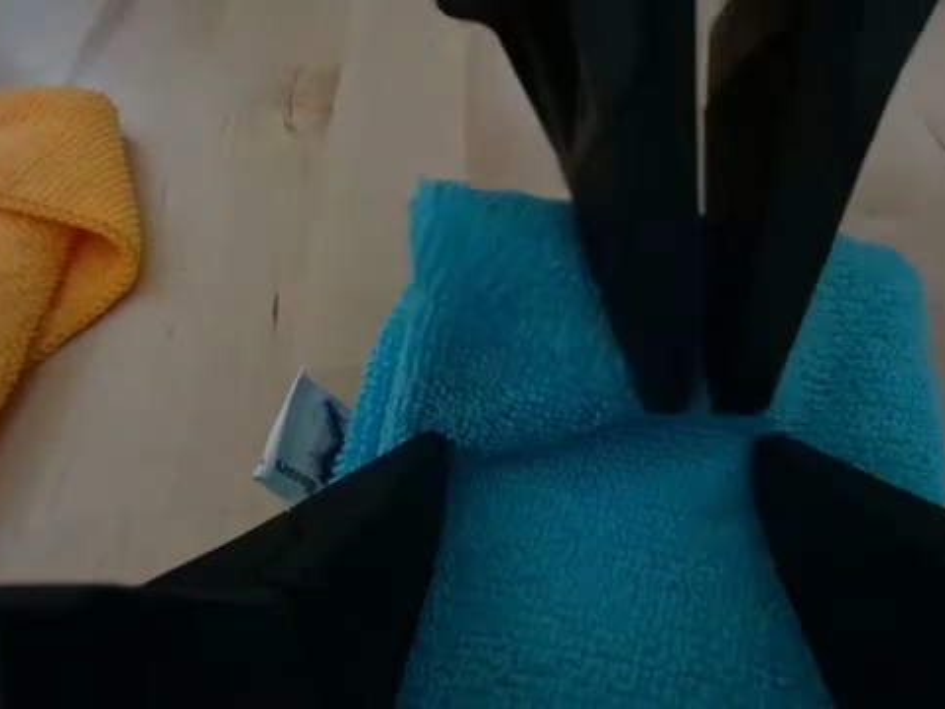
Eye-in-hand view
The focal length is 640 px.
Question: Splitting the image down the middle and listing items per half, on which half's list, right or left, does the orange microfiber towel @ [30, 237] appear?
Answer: Left

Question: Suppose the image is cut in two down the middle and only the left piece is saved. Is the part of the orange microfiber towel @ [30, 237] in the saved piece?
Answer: Yes

